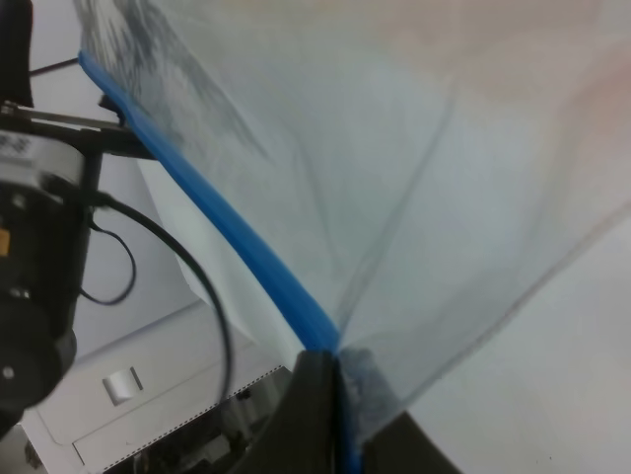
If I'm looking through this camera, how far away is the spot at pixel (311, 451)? 0.082m
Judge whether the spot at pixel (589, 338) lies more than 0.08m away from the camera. yes
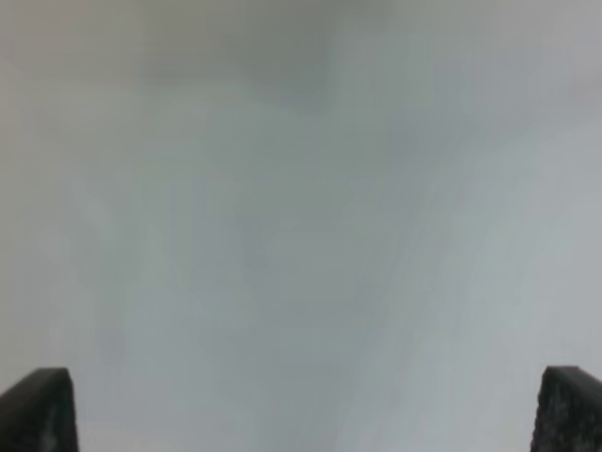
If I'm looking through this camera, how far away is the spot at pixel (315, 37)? 0.186m
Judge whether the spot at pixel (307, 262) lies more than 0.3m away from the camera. no
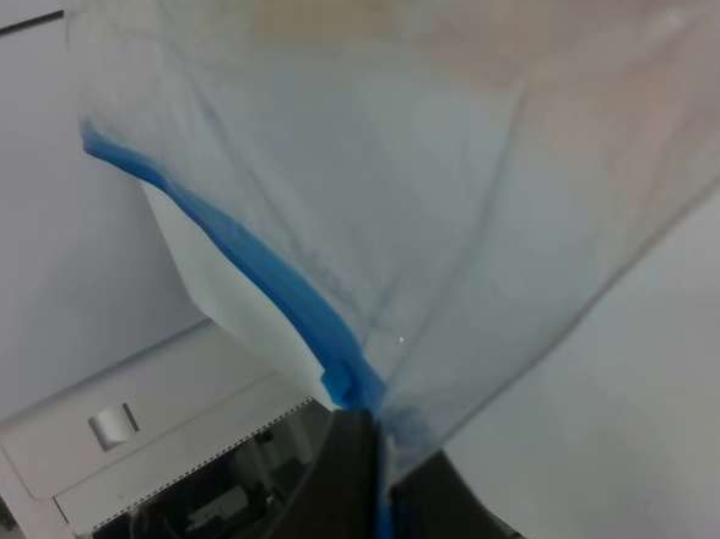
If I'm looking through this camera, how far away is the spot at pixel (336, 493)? 0.090m
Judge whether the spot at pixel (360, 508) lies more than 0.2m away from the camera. no
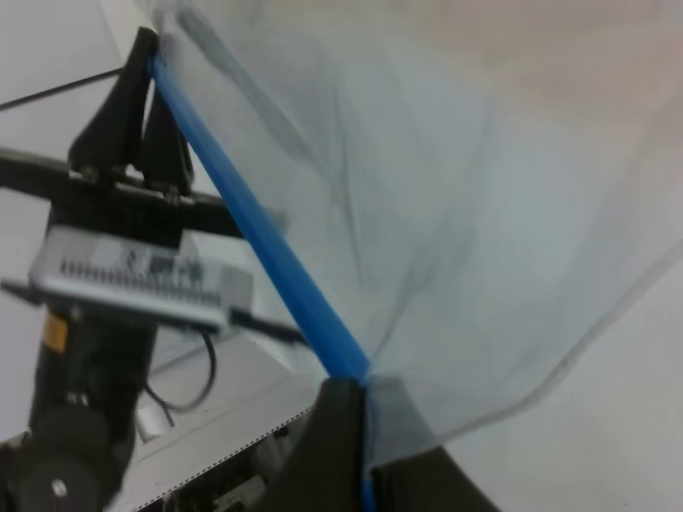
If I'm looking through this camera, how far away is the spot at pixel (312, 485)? 0.082m
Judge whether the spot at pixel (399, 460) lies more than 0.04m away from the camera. yes
